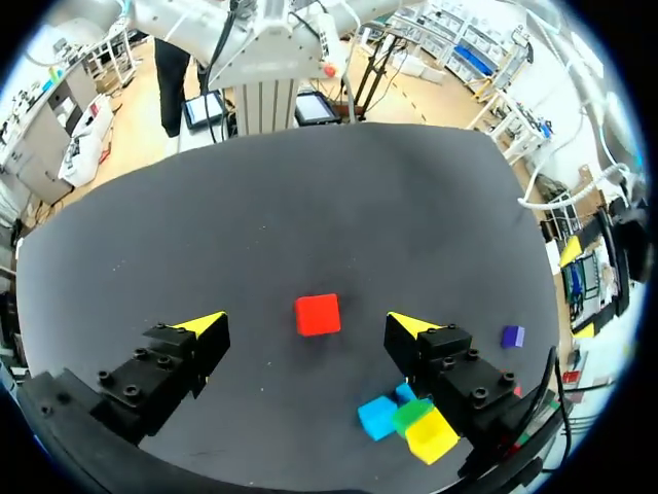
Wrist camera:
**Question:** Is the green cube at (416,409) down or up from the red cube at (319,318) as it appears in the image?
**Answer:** down

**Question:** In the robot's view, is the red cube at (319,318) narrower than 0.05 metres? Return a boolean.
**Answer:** True

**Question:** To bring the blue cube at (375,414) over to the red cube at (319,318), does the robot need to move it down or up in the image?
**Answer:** up

